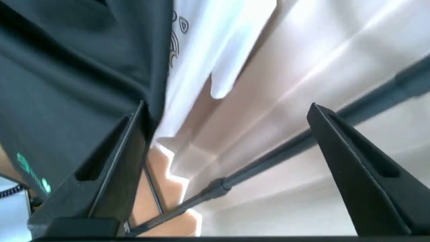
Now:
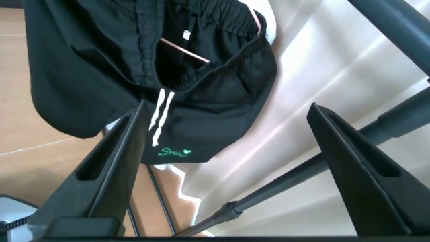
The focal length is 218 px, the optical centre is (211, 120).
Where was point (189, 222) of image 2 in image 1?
[177, 201]
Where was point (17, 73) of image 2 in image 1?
out of view
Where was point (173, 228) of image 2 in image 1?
[160, 207]
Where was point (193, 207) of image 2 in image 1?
[181, 187]
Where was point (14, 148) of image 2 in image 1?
out of view
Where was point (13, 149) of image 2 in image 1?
out of view
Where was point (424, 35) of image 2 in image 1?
out of view
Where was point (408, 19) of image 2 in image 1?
out of view
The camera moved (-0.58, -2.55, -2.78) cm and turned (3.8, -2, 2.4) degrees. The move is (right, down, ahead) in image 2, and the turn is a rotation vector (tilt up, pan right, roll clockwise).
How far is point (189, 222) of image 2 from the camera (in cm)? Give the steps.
Match in image 1: (177, 201)
Lens distortion: small
Without the rotation = (177, 201) rotated by (-3.8, 2, -2.4) degrees = (188, 219)
Shift in y = 219 − 222 = -3 px, too small to triangulate
Estimated depth ≈ 115.3 cm
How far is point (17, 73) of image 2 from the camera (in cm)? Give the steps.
Match in image 1: out of view, so can't triangulate
Estimated depth ≈ 117.8 cm
